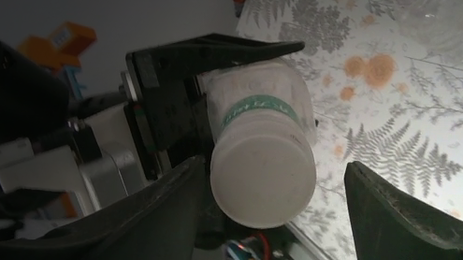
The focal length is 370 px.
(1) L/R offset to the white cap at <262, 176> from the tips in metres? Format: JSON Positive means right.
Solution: {"right_m": -0.004}
